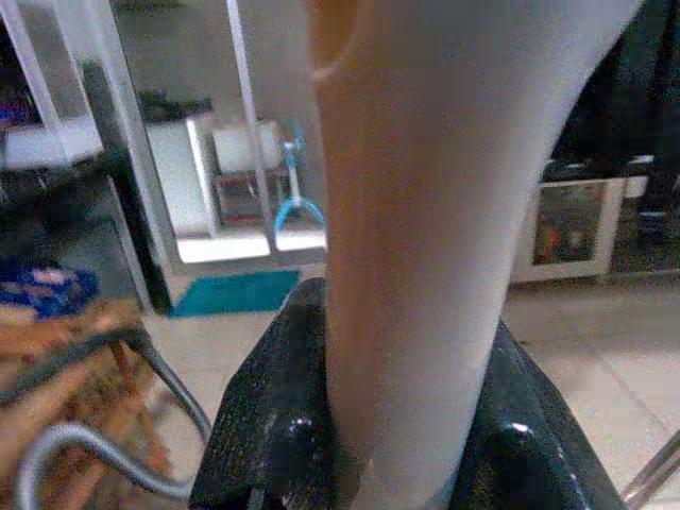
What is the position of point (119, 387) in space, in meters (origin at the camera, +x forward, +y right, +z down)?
(0.952, -0.499, 0.292)

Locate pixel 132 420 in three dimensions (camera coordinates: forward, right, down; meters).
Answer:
(0.878, -0.434, 0.337)

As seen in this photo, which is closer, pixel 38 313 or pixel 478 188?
pixel 478 188

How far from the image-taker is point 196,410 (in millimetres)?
1101

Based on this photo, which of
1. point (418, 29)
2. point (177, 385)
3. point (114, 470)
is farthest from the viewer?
point (177, 385)

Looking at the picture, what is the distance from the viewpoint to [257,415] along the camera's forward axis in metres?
0.055

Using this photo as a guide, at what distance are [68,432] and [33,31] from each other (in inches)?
36.79

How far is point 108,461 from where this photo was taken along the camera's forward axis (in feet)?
2.535

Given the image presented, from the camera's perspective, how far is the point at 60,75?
109.2 centimetres

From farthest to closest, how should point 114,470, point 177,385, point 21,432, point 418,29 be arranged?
point 177,385, point 114,470, point 21,432, point 418,29

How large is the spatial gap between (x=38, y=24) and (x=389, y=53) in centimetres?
135.4

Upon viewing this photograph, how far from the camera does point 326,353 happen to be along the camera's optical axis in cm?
6.2

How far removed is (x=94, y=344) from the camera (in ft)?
2.562

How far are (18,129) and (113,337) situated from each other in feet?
2.223

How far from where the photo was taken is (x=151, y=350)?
39.74 inches

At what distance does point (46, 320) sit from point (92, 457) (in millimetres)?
321

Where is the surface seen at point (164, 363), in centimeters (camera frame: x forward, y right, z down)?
(109.0, -45.7, 27.5)

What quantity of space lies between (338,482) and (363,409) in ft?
0.056

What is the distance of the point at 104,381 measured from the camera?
932 millimetres

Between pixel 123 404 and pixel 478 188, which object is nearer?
pixel 478 188

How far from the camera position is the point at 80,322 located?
0.850 metres

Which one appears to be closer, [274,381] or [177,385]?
[274,381]
